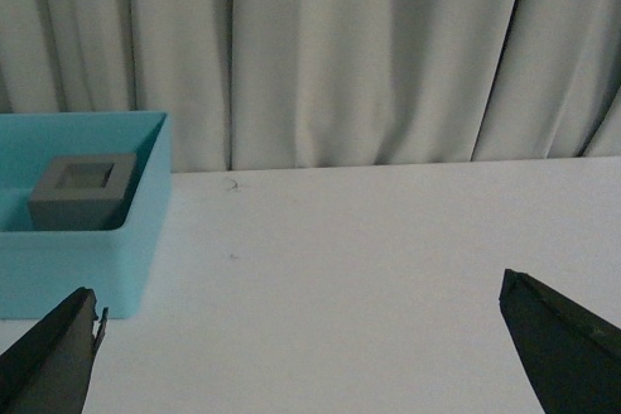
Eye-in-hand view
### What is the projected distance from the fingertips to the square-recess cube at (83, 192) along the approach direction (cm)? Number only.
32.9

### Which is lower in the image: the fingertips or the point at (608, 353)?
the point at (608, 353)

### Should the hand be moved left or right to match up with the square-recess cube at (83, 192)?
left

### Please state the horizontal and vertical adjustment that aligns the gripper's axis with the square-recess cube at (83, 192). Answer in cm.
left by 15.5 / down by 17.9

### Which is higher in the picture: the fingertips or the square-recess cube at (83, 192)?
the square-recess cube at (83, 192)

